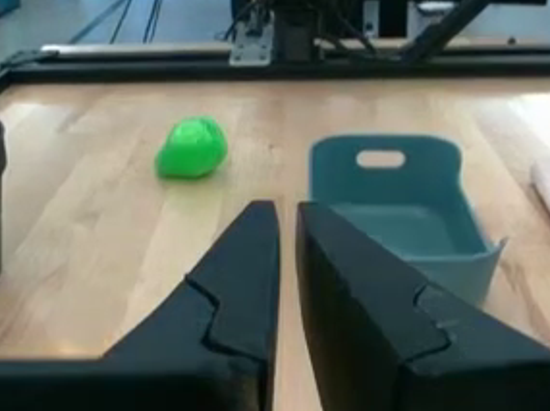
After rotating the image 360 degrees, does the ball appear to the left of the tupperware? yes
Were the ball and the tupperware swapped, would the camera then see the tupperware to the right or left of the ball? left
